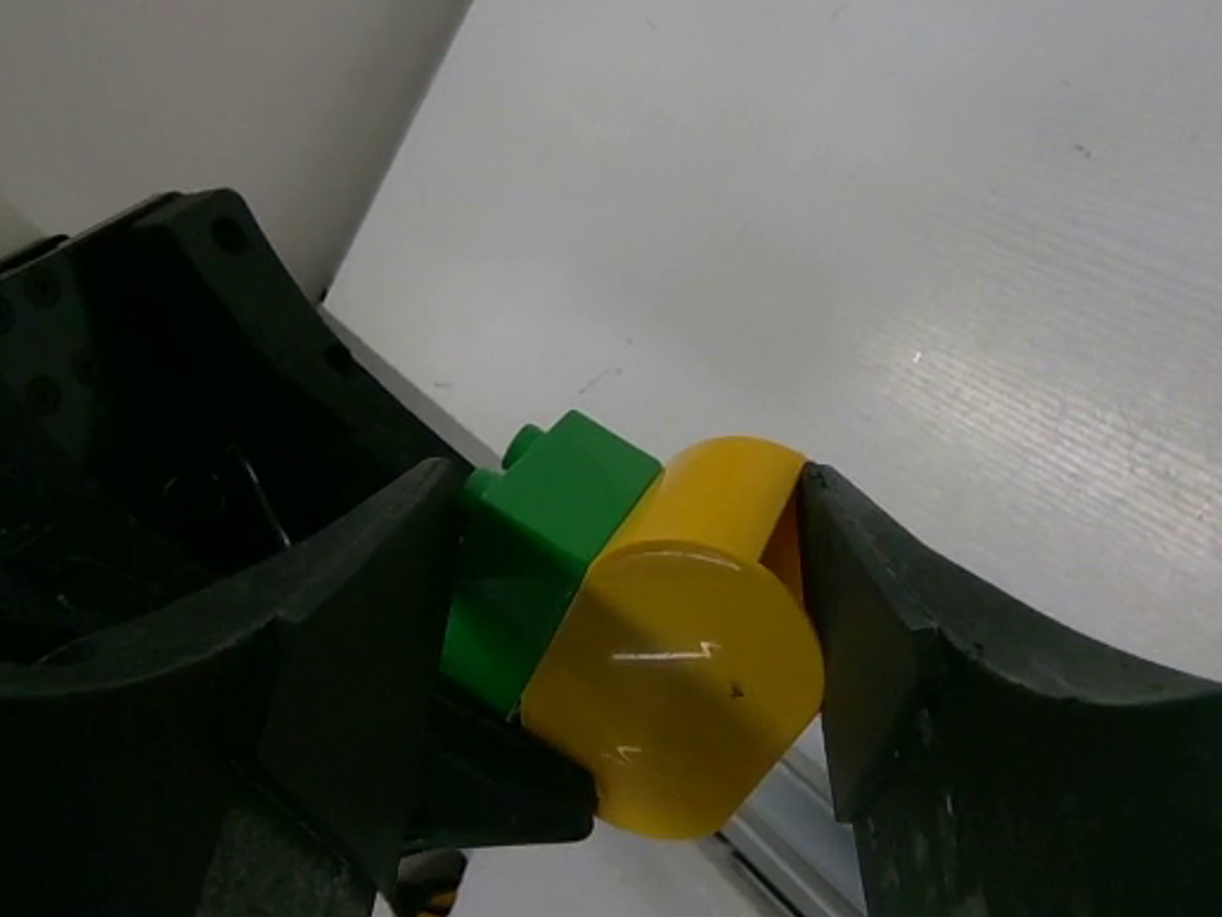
**The yellow rounded plastic brick — how wide is it in reality?
1. 2.6 centimeters
2. 3.7 centimeters
3. 7.4 centimeters
4. 5.3 centimeters**
2

**From where this photo was taken, how far away is the green lego?
1. 7.3 centimeters
2. 26.4 centimeters
3. 13.9 centimeters
4. 50.1 centimeters**
3

**Distance of the yellow rounded plastic brick from the lens?
1. 4.5 centimeters
2. 13.3 centimeters
3. 7.7 centimeters**
2

**Length of the green lego (longest side)?
1. 2.7 centimeters
2. 4.7 centimeters
3. 14.6 centimeters
4. 8.3 centimeters**
2

